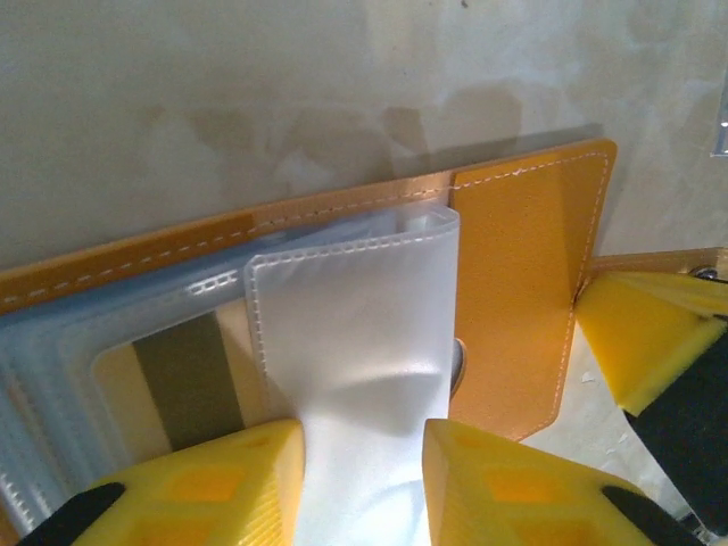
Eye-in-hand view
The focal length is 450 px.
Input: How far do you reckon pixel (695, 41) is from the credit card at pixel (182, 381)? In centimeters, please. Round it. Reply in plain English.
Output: Best guess: 16 centimeters.
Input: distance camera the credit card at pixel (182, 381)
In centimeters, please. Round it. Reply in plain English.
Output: The depth is 8 centimeters.
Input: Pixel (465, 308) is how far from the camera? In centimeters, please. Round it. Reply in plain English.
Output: Somewhere near 11 centimeters.
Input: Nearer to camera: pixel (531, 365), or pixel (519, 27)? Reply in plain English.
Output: It's pixel (519, 27).
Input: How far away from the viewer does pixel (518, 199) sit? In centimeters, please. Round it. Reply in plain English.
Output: I'd say 11 centimeters.
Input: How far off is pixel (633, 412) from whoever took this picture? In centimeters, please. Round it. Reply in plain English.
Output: 12 centimeters from the camera.
